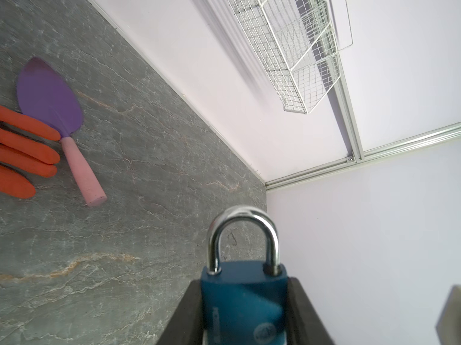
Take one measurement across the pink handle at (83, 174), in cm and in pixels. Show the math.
Actual span ≈ 10.5 cm
Edges: (66, 137), (98, 205)
Span in the image = √((98 − 66)² + (205 − 137)²) = 75 px
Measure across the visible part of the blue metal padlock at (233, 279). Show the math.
Actual span ≈ 3.6 cm
Edges: (201, 279), (287, 279)
Span in the image = 287 − 201 = 86 px
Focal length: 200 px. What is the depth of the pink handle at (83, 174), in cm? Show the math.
Depth = focal length × actual span ÷ span in the image = 200 × 10.5 ÷ 75 = 28.0 cm
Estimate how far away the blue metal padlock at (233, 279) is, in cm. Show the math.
Depth = focal length × actual span ÷ span in the image = 200 × 3.6 ÷ 86 = 8.4 cm
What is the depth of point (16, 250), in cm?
23.9
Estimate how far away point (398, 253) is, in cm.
60.4
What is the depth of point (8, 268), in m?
0.230
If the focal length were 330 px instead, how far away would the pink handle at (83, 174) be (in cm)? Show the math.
Depth = focal length × actual span ÷ span in the image = 330 × 10.5 ÷ 75 = 46.2 cm
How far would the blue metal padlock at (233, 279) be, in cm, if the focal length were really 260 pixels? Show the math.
Depth = focal length × actual span ÷ span in the image = 260 × 3.6 ÷ 86 = 10.9 cm
